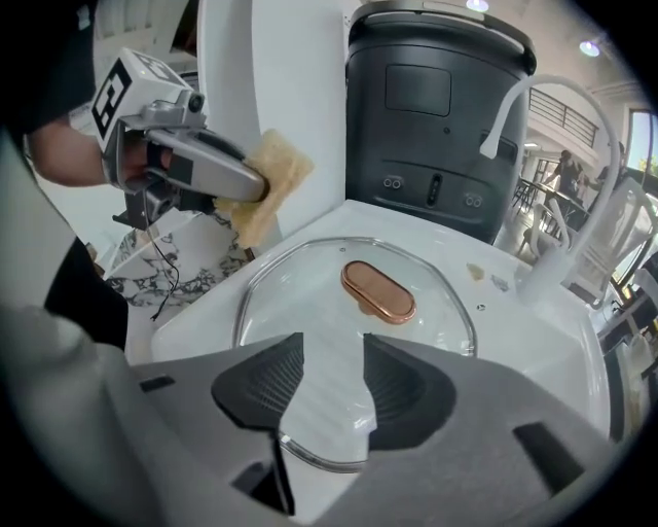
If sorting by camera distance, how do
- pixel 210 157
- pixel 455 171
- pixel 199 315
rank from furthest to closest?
1. pixel 455 171
2. pixel 199 315
3. pixel 210 157

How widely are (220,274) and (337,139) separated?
58.2 cm

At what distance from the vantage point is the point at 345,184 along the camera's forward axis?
45.9 centimetres

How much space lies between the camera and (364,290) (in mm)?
132

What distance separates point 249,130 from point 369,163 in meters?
0.323

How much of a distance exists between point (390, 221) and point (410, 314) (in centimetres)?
25.5

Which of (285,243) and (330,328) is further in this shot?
(285,243)

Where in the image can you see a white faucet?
(569,84)

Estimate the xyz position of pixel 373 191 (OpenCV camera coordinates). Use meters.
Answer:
(0.122, -0.198, 0.438)

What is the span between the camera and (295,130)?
0.225 meters

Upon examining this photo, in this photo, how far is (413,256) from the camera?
258 millimetres

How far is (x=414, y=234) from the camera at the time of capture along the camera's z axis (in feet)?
0.970

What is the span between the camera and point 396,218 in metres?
0.326

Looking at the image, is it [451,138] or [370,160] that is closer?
[451,138]

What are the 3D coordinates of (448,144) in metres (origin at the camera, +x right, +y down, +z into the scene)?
(0.282, -0.276, 0.274)

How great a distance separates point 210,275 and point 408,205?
69.7 cm

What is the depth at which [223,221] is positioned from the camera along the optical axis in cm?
45.1

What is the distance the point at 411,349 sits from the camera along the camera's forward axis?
75 mm
